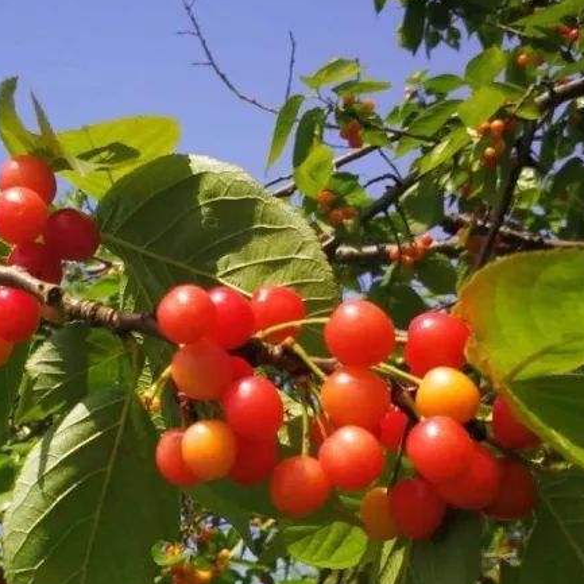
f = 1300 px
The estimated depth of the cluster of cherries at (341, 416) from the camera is 262 millimeters.
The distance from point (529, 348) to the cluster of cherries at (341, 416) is 44 millimeters.
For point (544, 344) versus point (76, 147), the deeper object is point (76, 147).
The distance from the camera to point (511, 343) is 231 millimeters.
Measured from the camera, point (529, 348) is 230 millimeters away.
